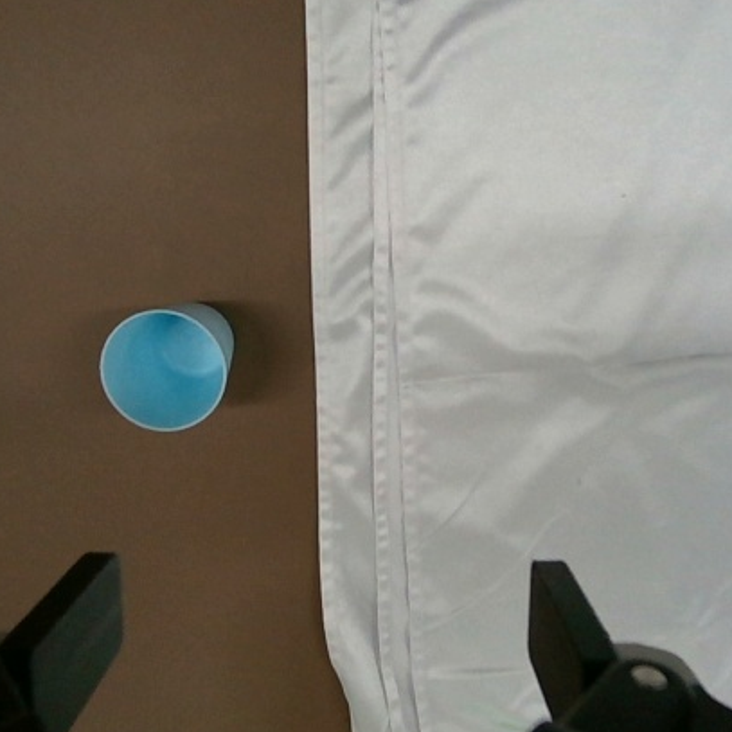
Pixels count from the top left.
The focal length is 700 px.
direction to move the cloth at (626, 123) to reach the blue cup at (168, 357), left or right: left
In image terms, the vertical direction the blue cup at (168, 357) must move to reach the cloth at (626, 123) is up.
